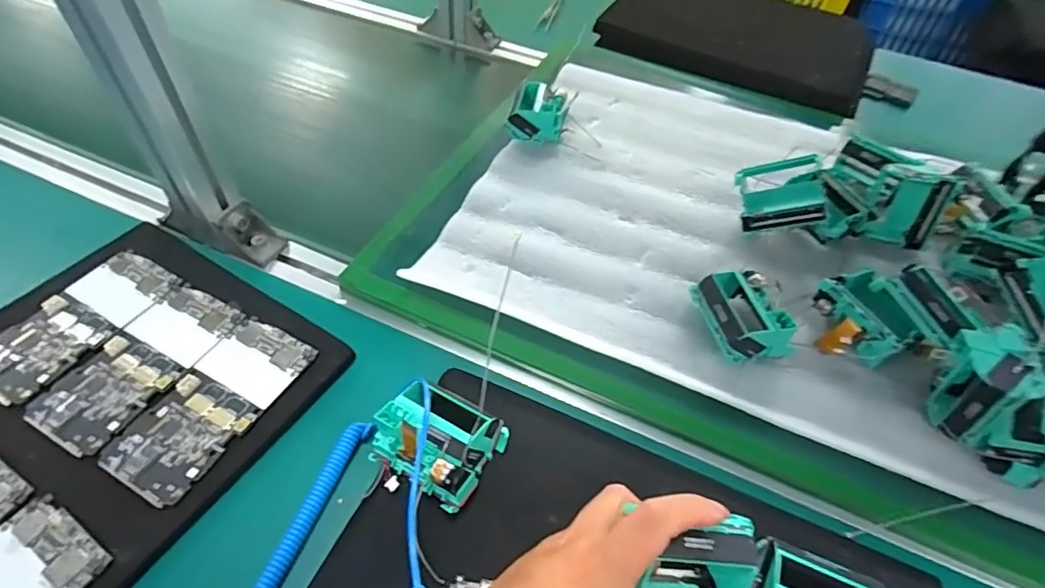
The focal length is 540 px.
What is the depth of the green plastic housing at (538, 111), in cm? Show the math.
Edge pixels: (544, 82), (525, 140)
True span ≈ 6.6 cm
Span in pixels = √((544 − 525)² + (140 − 82)²) = 61 px
Distance = focal length × true span / span in pixels = 540 × 6.6 / 61 = 58.4 cm
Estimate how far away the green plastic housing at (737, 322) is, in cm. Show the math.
Edge pixels: (711, 273), (776, 357)
True span ≈ 8.1 cm
Span in pixels = √((776 − 711)² + (357 − 273)²) = 106 px
Distance = focal length × true span / span in pixels = 540 × 8.1 / 106 = 41.3 cm
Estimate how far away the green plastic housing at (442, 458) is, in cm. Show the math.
Edge pixels: (374, 413), (478, 486)
True span ≈ 8.1 cm
Span in pixels = √((478 − 374)² + (486 − 413)²) = 127 px
Distance = focal length × true span / span in pixels = 540 × 8.1 / 127 = 34.4 cm
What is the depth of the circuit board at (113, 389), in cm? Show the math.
Edge pixels: (50, 439), (152, 348)
True span ≈ 9.8 cm
Span in pixels = √((152 − 50)² + (439 − 348)²) = 137 px
Distance = focal length × true span / span in pixels = 540 × 9.8 / 137 = 38.6 cm
